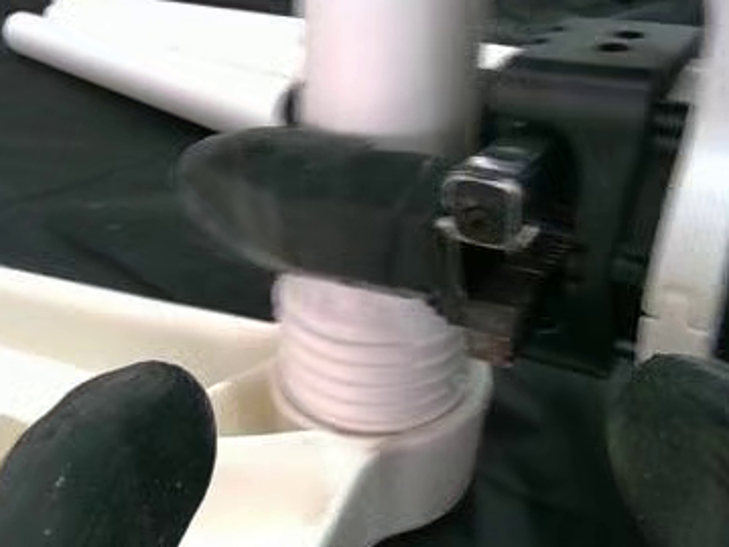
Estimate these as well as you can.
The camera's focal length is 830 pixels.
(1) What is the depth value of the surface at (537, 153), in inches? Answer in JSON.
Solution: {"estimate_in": 5.3}
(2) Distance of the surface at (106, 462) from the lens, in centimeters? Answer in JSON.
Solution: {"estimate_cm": 7.2}
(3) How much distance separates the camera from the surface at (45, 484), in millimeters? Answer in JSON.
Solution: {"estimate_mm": 66}
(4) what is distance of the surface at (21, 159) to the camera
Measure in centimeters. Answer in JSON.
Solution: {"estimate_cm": 38.4}
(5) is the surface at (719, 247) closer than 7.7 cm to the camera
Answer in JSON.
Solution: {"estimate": false}
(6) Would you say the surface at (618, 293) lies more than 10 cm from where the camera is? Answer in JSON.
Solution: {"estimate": true}
